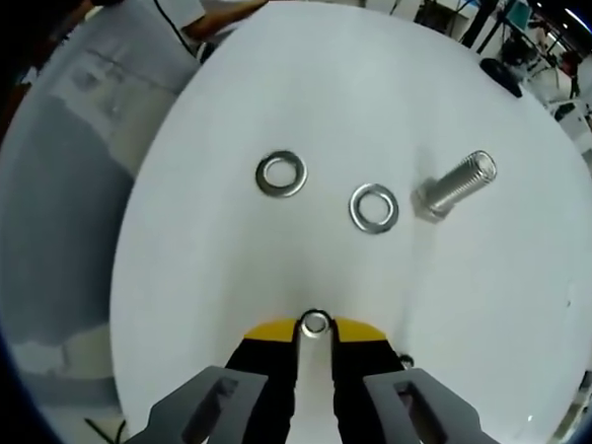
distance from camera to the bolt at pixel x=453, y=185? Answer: 9.8 centimetres
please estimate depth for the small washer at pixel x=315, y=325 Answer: 12.1 centimetres
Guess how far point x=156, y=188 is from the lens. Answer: 15.1 centimetres
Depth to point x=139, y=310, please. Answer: 12.8 centimetres
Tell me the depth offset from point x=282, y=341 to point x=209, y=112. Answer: 8.4 centimetres
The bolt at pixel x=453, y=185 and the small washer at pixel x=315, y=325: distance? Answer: 11.8 centimetres
